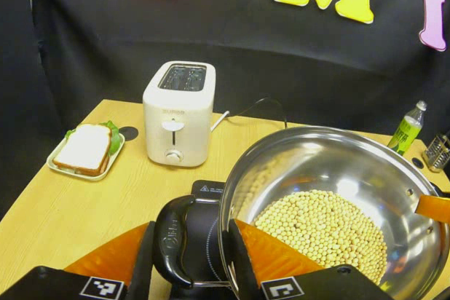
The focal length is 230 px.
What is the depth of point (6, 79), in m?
0.491
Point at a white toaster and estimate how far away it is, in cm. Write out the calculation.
Position in the image: (180, 89)
Endpoints: (144, 110), (211, 116)
Apparent size = √((211 - 144)² + (116 - 110)²) = 67 px
Actual size ≈ 10.8 cm
Depth = focal length · actual size / apparent size = 230 · 10.8 / 67 = 37.1 cm
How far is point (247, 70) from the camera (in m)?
0.637
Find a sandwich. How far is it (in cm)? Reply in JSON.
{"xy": [92, 140], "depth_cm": 41.4}
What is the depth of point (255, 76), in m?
0.644
